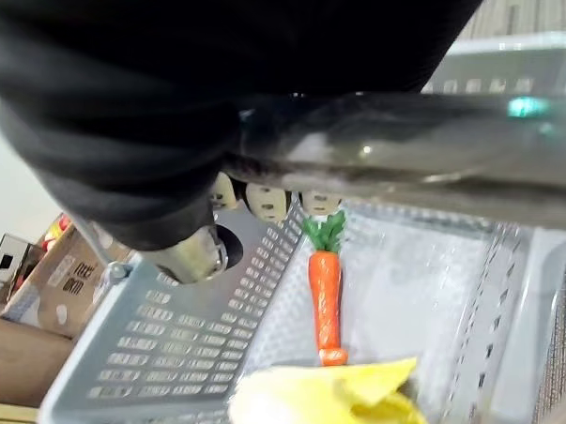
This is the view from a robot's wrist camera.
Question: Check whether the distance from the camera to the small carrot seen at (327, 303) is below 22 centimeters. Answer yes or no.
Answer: No

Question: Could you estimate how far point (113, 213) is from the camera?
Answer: 6.3 centimeters

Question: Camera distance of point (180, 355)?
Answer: 26.8 centimeters

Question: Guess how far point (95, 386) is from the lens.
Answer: 20.7 centimeters

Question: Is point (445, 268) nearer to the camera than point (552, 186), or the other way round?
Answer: Point (552, 186)

